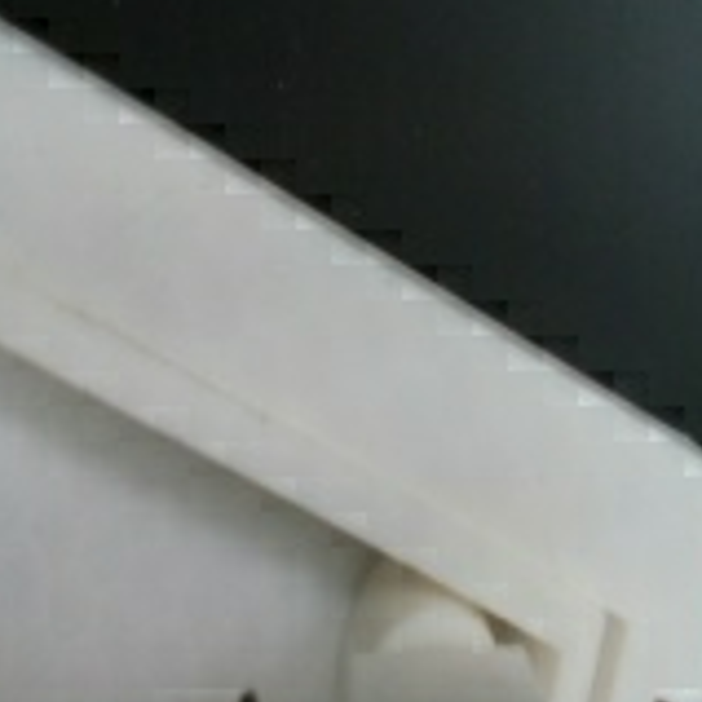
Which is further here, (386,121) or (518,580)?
(386,121)

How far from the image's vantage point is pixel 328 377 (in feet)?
0.386

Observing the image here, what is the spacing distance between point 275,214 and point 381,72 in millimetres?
37

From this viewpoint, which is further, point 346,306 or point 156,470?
point 156,470

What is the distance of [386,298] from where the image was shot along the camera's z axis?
11.7 centimetres

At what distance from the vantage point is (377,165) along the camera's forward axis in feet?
0.469

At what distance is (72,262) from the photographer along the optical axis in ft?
0.380

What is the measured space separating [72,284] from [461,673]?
2.76 inches

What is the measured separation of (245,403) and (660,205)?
3.55 inches

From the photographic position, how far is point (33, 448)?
0.144 meters

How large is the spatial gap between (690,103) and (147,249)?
0.358 feet

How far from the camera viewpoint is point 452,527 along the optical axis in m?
0.120

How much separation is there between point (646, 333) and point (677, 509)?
31 mm

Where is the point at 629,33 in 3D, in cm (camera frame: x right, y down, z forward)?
(5.7, -3.7, 14.2)

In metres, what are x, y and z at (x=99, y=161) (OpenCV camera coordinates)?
(-0.039, -0.017, 0.114)

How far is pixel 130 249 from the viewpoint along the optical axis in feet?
0.379

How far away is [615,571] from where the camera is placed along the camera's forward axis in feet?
0.399

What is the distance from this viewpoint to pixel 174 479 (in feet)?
0.474

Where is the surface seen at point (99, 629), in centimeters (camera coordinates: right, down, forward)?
(-5.1, 3.2, 14.7)

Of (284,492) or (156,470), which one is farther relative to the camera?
(156,470)
